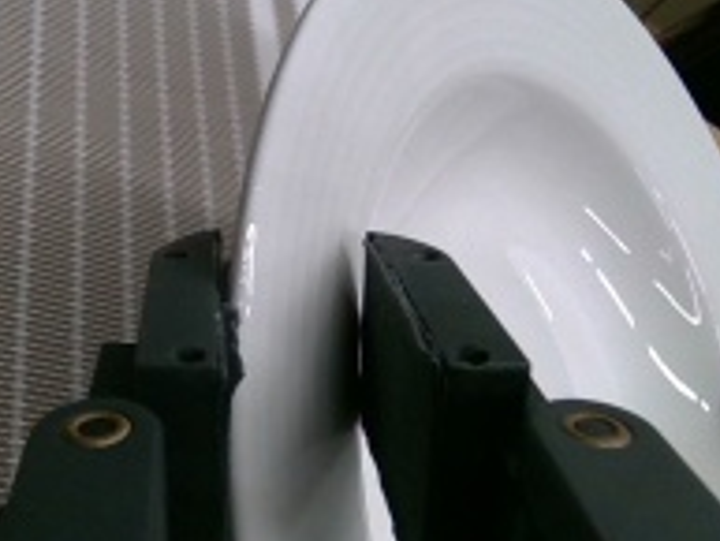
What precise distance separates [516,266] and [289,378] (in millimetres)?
115

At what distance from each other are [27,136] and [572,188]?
0.424 feet

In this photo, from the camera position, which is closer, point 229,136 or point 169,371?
point 169,371

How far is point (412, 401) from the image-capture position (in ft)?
0.28

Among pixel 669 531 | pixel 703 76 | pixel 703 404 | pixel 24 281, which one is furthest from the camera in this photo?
pixel 703 76

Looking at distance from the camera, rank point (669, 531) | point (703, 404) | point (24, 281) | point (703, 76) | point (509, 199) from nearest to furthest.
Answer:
point (669, 531) < point (24, 281) < point (509, 199) < point (703, 404) < point (703, 76)

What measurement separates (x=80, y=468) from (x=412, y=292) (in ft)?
0.14

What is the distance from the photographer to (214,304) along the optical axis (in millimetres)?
87

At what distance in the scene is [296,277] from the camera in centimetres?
9.3

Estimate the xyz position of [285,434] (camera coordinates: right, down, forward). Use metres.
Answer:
(-0.008, 0.018, 0.088)

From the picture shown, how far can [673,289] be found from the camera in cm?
22.1

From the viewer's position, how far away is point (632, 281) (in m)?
0.22

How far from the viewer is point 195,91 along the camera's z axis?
0.23 meters

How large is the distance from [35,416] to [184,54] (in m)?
0.12

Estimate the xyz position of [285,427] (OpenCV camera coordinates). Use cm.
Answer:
(-0.8, 1.7, 8.8)

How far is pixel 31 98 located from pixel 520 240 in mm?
121

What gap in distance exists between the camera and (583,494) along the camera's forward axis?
66 millimetres

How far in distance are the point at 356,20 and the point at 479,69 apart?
57mm

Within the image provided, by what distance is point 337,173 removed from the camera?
0.10 m

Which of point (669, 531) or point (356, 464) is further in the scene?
point (356, 464)

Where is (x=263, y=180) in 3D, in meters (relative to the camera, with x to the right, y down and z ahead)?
(-0.011, -0.010, 0.089)

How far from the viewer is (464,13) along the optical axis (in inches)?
6.04

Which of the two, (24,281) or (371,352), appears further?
(24,281)
